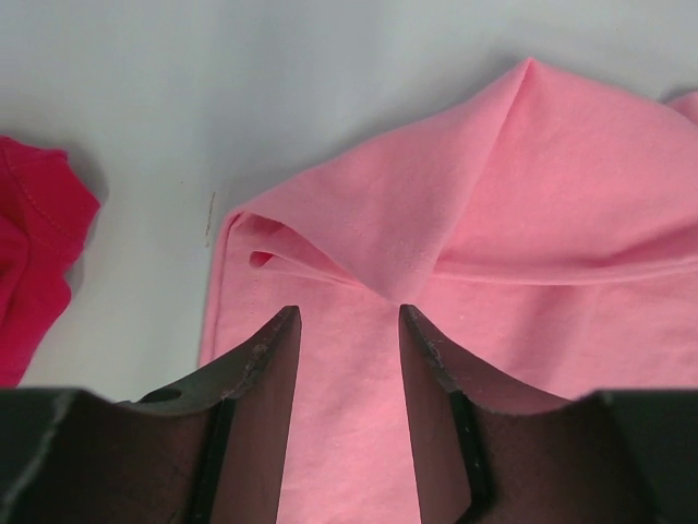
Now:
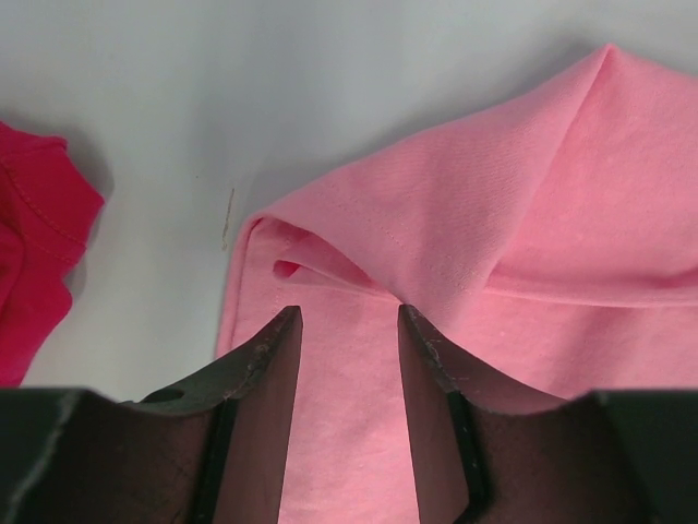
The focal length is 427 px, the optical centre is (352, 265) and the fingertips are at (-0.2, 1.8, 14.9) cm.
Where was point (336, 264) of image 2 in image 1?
[305, 253]
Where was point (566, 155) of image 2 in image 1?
[503, 153]
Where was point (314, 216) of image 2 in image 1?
[285, 210]
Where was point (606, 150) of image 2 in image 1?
[537, 147]
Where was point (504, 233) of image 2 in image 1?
[448, 220]
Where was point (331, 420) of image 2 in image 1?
[308, 402]
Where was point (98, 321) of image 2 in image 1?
[94, 315]
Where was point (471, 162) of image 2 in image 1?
[417, 160]
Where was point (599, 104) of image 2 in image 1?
[527, 108]
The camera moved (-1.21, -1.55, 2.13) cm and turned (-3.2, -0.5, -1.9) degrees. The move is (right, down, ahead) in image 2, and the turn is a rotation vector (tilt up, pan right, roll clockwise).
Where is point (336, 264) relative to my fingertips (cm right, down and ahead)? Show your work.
Same point in image 1: (305, 253)
Lens distortion: small
Without the rotation = (305, 253) rotated by (3.2, 0.5, 1.9) degrees = (309, 228)
Parallax in y = 228 - 264 = -36 px
Pixels from centre = 228 - 265 = -37 px
Depth = (focal length · move down - pixels from centre · move ahead) / parallax = (427 · (-1.55) - (-37) · 2.13) / (-36) = (-661.85 - (-78.81)) / (-36) = -583.04 / (-36) = 16.2 cm
Right of the camera = (x - centre x) · depth / focal length = (336 - 352) · 16.2 / 427 = -0.6 cm
Down from the camera = (y - centre y) · depth / focal length = (264 - 265) · 16.2 / 427 = 0.0 cm
Offset = (right, down, depth) - fingertips = (-0.6, 0.0, 16.2) - (-0.2, 1.8, 14.9) = (-0.4, -1.8, 1.3) cm
Between the fingers? no
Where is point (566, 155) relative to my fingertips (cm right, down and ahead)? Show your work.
Same point in image 1: (503, 153)
Lens distortion: small
Without the rotation = (503, 153) rotated by (3.2, 0.5, 1.9) degrees = (514, 132)
Parallax in x = 514 - 566 = -52 px
Pixels from centre = 514 - 352 = 162 px
Depth = (focal length · move right - pixels from centre · move ahead) / parallax = (427 · (-1.21) - 162 · 2.13) / (-52) = (-516.67 - 345.06) / (-52) = -861.73 / (-52) = 16.6 cm
Right of the camera = (x - centre x) · depth / focal length = (566 - 352) · 16.6 / 427 = 8.3 cm
Down from the camera = (y - centre y) · depth / focal length = (155 - 265) · 16.6 / 427 = -4.3 cm
Offset = (right, down, depth) - fingertips = (8.3, -4.3, 16.6) - (-0.2, 1.8, 14.9) = (8.5, -6.1, 1.7) cm
Between the fingers? no
